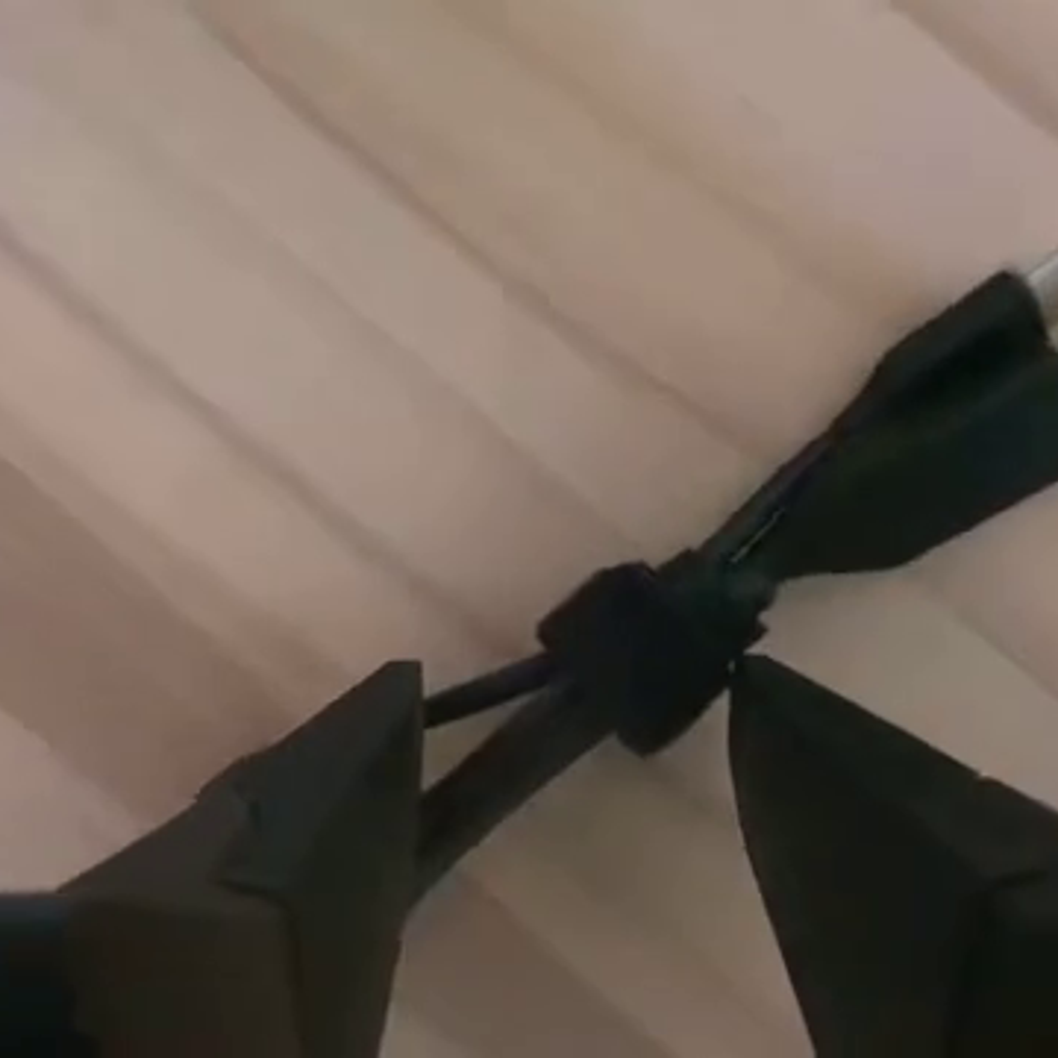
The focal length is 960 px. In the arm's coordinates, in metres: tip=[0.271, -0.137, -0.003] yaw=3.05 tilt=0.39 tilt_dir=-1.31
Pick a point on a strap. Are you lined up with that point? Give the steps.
Strap: at (636, 653)
Spot straight below the gripper: (587, 694)
Offset right in the image ≈ 0.006 m
Offset up in the image ≈ 0.006 m
Image right, in the arm's axes = (cos(yaw), sin(yaw)) = (cos(3.05), sin(3.05)) = (-0.996, 0.091)
Image up, in the arm's axes = (-sin(yaw), cos(yaw)) = (-0.091, -0.996)
Move = offset right × image right + offset up × image up = 0.006 × (-0.996, 0.091) + 0.006 × (-0.091, -0.996) = (-0.007, -0.005) m
Target = tip + move = (0.271, -0.137) + (-0.007, -0.005) = (0.264, -0.142) m
Length of the move = √((-0.007)² + (-0.005)²) = 0.009 m
Lined up (within 0.02 m)? 0.009 < 0.02, so yes
